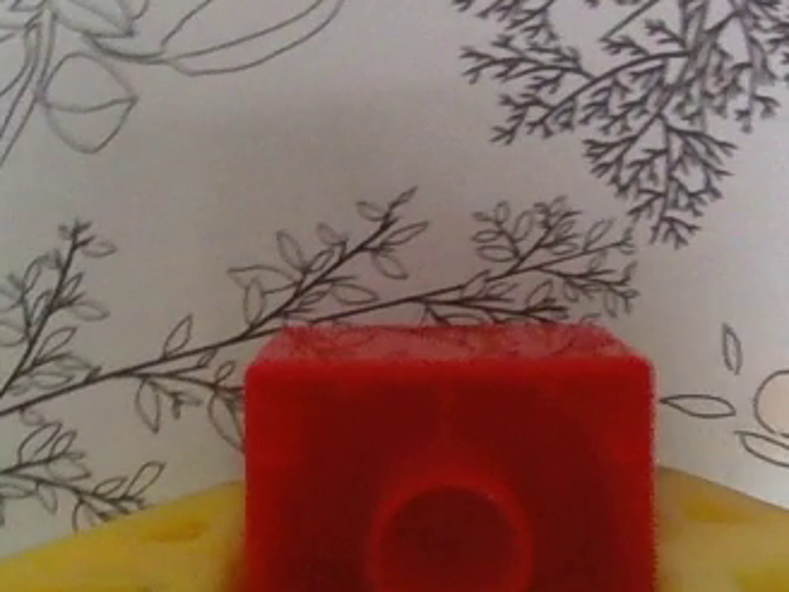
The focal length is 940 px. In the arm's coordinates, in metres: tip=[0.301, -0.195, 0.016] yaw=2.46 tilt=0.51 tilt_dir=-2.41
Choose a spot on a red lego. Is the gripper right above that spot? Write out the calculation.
Red lego: at (448, 581)
Spot straight below the gripper: (444, 517)
Gap right in the image ≈ -0.001 m
Gap up in the image ≈ 0.003 m
Image right, in the arm's axes = (cos(yaw), sin(yaw)) = (cos(2.46), sin(2.46)) = (-0.777, 0.630)
Image up, in the arm's axes = (-sin(yaw), cos(yaw)) = (-0.630, -0.777)
Move = gap right × image right + gap up × image up = -0.001 × (-0.777, 0.630) + 0.003 × (-0.630, -0.777) = (-0.001, -0.003) m
Goal = tip + move = (0.301, -0.195) + (-0.001, -0.003) = (0.300, -0.198) m
Length of the move = √((-0.001)² + (-0.003)²) = 0.003 m
Lined up (within 0.02 m)? 0.003 < 0.02, so yes
